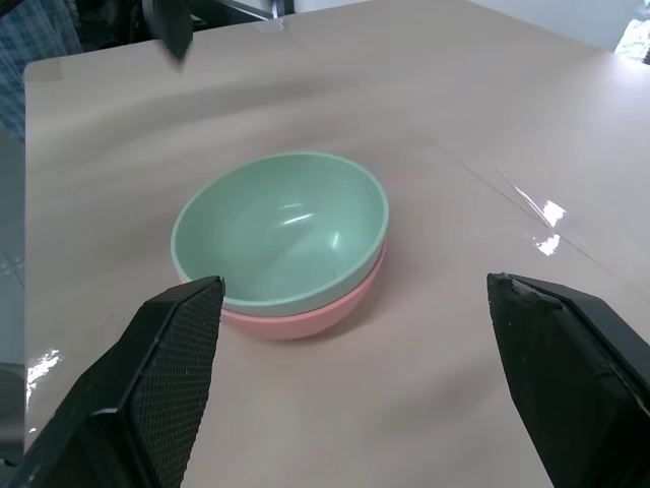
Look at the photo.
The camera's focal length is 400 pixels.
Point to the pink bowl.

x=306, y=318

